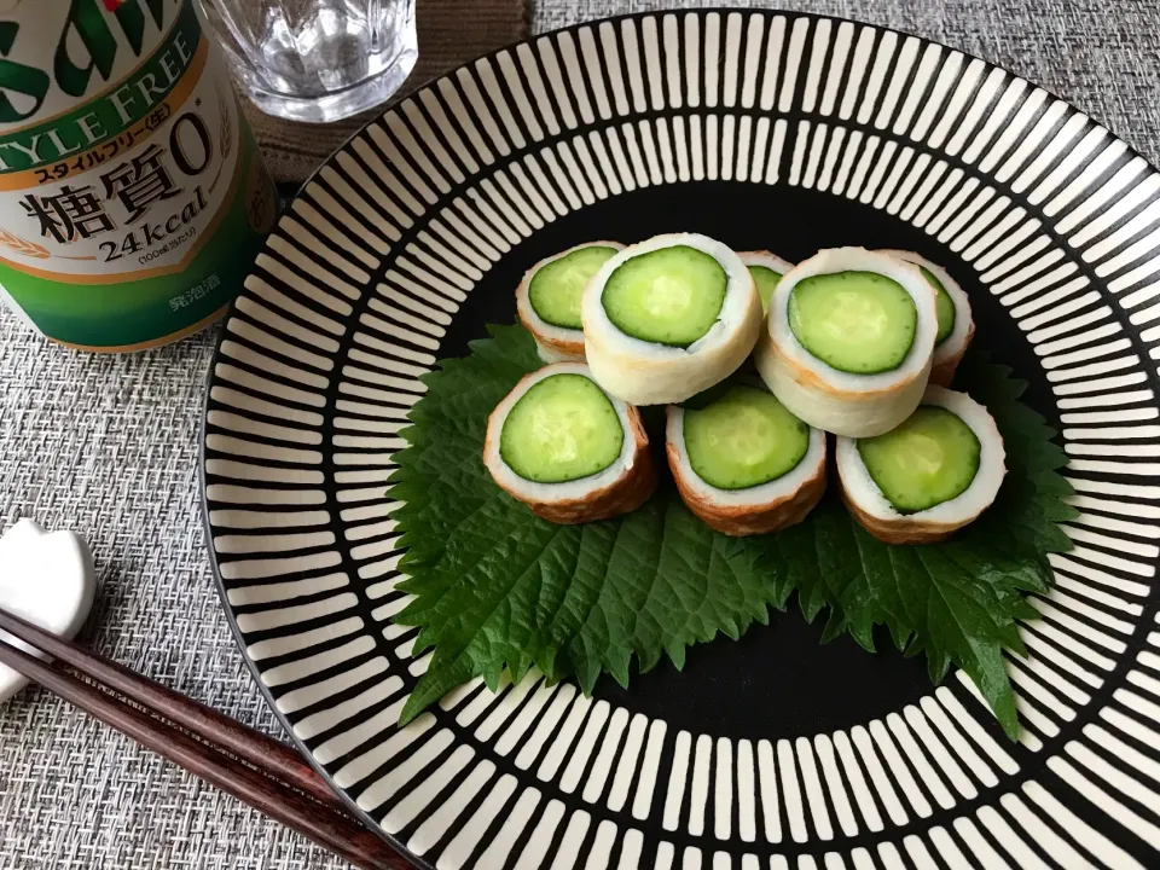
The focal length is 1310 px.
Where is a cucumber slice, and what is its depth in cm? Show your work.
Pixel: (666, 295)
Endpoints: (604, 306), (726, 284)
Span in pixels = √((726 − 604)² + (306 − 284)²) = 124 px
Real span ≈ 2.1 cm
Depth = focal length × real span / span in pixels = 1310 × 2.1 / 124 = 22.2 cm
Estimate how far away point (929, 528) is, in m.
0.226
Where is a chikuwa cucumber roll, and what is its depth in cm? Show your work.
Pixel: (848, 340)
Endpoints: (829, 429), (870, 253)
Span in pixels = √((870 − 829)² + (429 − 253)²) = 181 px
Real span ≈ 3.1 cm
Depth = focal length × real span / span in pixels = 1310 × 3.1 / 181 = 22.4 cm
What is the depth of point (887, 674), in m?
0.227
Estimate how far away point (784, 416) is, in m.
0.233
